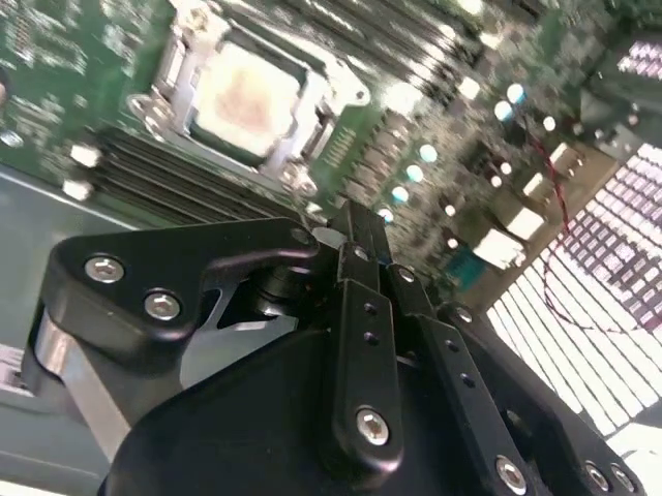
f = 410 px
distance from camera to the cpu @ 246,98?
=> 19.7 cm
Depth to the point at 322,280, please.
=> 11.5 cm
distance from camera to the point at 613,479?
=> 7.7 cm
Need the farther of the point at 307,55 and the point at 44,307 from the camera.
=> The point at 307,55
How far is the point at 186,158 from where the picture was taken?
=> 21.8 cm
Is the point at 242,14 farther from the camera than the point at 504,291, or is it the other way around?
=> The point at 504,291
